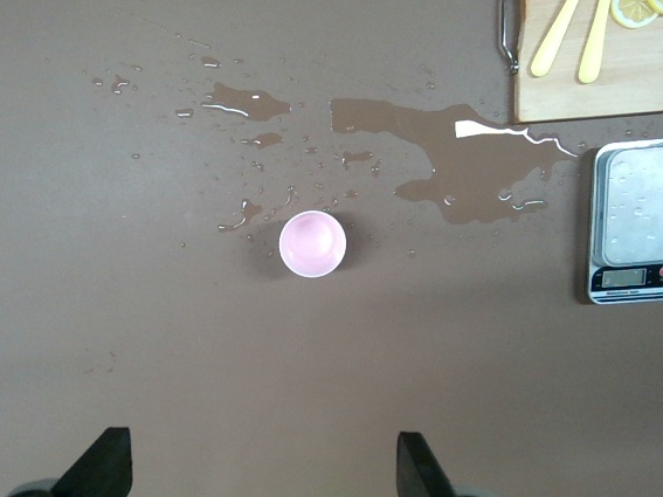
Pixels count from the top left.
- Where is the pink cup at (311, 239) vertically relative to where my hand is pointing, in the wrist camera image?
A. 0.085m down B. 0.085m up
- B
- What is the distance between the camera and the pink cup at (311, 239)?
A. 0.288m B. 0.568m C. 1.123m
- B
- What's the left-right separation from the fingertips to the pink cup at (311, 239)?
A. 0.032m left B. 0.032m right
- B
